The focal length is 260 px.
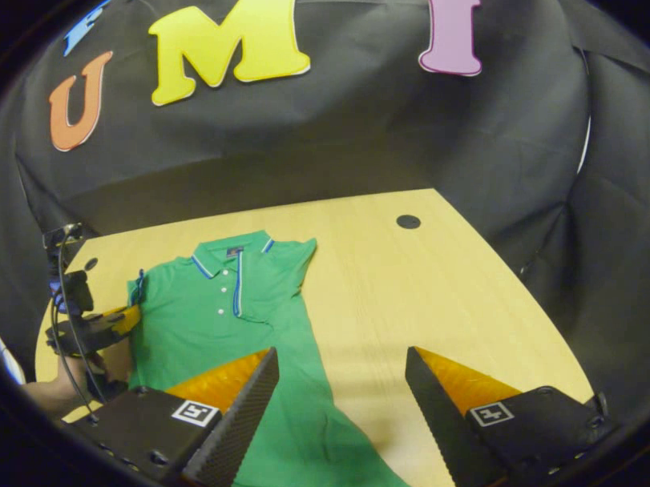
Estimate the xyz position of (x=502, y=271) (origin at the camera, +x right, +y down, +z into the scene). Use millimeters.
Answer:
(326, 59, 388)

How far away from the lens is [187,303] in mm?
380

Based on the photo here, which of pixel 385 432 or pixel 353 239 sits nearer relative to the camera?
pixel 385 432

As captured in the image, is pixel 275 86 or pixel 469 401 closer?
pixel 469 401

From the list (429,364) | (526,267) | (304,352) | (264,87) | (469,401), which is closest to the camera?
(469,401)

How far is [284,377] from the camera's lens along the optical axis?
0.916 feet

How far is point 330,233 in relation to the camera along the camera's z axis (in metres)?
0.52

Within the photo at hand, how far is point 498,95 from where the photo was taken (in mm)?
391

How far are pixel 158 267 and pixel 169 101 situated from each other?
1.306ft

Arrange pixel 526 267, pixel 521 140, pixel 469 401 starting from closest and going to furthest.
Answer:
1. pixel 469 401
2. pixel 521 140
3. pixel 526 267

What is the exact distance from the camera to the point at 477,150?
50.3cm

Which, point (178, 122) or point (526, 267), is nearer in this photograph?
point (178, 122)

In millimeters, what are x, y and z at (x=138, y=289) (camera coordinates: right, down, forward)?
(-366, 101, 394)

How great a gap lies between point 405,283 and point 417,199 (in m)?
0.31

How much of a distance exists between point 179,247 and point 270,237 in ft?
0.74

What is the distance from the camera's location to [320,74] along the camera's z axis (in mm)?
380

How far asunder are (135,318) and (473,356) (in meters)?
0.53

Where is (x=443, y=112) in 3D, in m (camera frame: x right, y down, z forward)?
(0.251, -0.324, 0.444)

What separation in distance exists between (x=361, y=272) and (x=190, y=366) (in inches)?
12.60

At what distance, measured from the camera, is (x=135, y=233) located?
22.70 inches

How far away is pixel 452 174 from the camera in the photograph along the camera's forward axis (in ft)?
1.87

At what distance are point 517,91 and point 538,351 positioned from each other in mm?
624

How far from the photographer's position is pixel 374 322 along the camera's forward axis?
0.34 m
